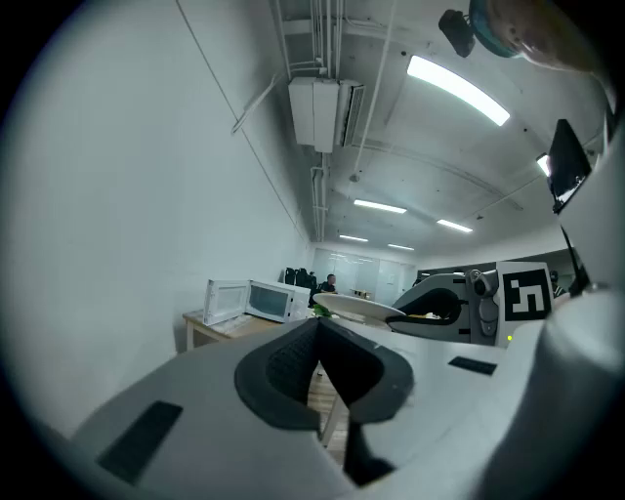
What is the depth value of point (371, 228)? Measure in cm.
581.3cm
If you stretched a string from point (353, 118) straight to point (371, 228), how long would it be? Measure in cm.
489.4cm
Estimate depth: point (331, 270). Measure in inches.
219.6in
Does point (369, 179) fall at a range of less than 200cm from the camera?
No
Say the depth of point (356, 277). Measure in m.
5.383m
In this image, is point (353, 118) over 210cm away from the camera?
No
